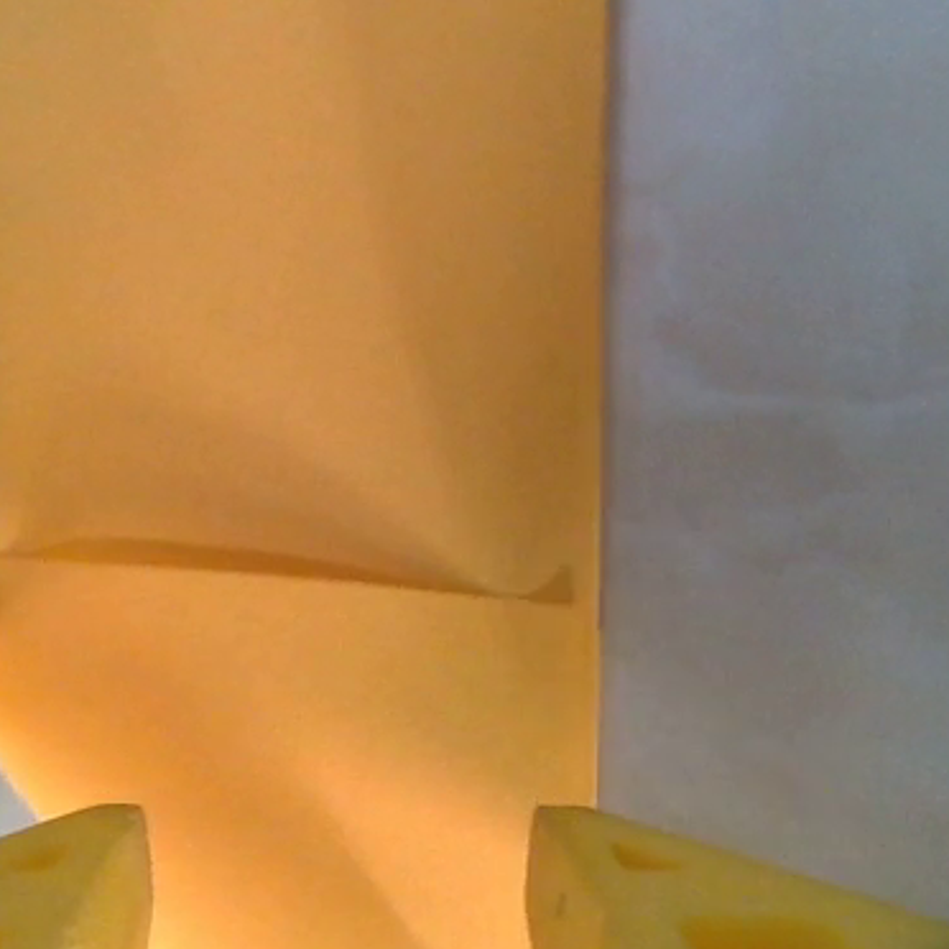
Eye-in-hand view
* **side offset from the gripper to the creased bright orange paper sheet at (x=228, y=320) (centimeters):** left by 1.4
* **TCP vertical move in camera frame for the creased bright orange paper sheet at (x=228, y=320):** up
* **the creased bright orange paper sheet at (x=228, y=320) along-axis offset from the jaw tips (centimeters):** 5.2
